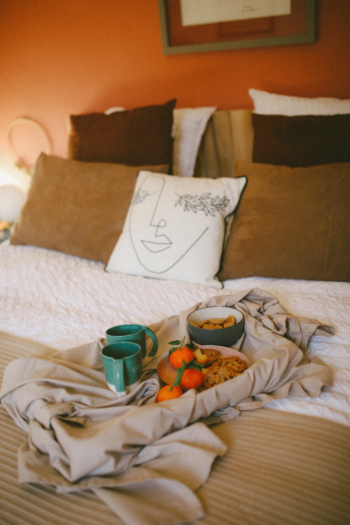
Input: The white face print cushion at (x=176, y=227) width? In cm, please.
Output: 49.1 cm.
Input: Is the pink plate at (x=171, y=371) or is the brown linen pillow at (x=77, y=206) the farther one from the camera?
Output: The brown linen pillow.
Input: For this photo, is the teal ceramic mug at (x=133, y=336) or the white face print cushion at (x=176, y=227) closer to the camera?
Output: The teal ceramic mug.
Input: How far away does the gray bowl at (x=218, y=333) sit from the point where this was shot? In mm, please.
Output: 1263 mm.
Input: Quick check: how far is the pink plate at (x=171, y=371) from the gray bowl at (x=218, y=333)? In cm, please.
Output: 15.9 cm.
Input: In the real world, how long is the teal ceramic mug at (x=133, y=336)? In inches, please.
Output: 5.0 in.
